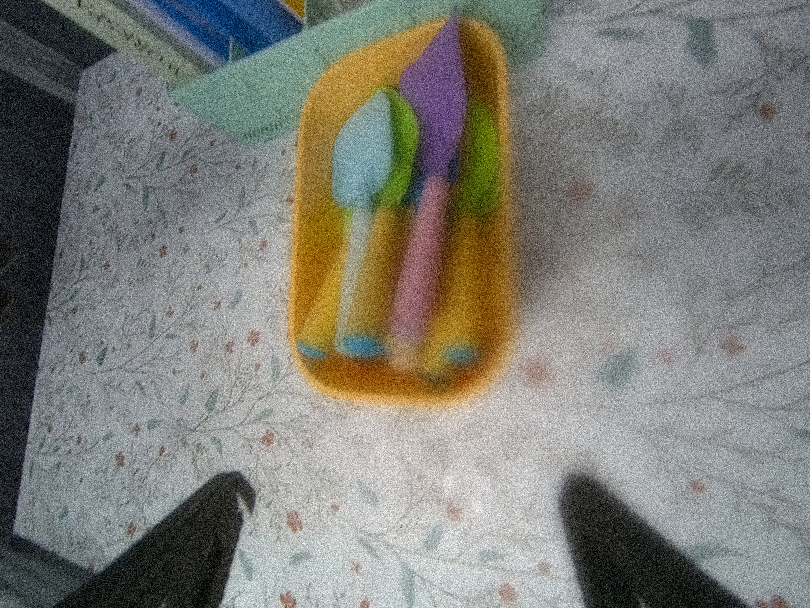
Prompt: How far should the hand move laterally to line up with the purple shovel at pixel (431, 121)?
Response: Something like 17 mm right.

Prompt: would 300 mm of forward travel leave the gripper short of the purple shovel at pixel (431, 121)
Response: no

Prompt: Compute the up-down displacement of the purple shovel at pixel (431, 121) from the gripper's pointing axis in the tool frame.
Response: Should be 84 mm up.

